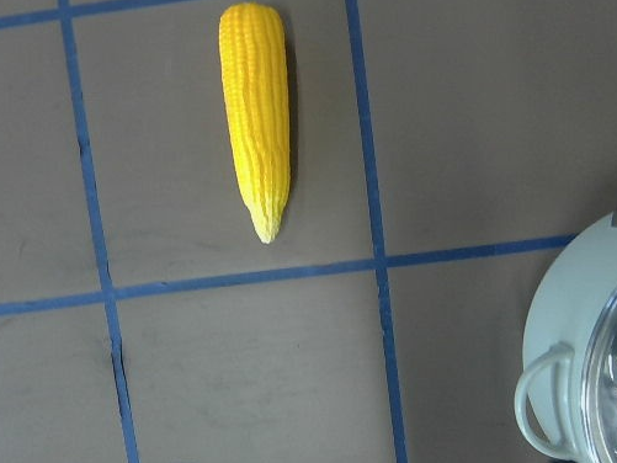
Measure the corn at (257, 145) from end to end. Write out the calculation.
Actual size ≈ 18.1 cm
Edge pixels: (249, 3), (263, 241)
Apparent size = sqrt((263 - 249)^2 + (241 - 3)^2) = 238 px
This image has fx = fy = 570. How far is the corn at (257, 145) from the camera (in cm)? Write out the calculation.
Depth = focal length * actual size / apparent size = 570 * 18.1 / 238 = 43.3 cm
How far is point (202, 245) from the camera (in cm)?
49.3
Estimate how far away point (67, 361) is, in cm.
51.0
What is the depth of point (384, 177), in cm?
48.0
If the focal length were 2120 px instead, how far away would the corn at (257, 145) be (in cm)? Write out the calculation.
Depth = focal length * actual size / apparent size = 2120 * 18.1 / 238 = 161.2 cm
